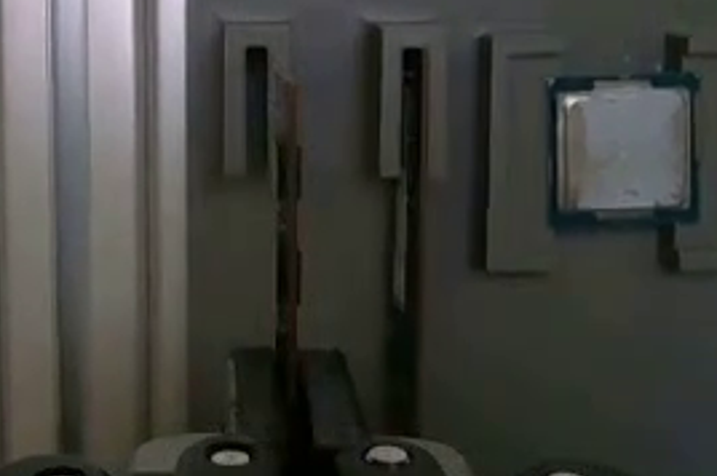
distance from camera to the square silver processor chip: 251 millimeters
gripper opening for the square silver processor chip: 33 millimeters
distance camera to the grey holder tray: 268 millimeters
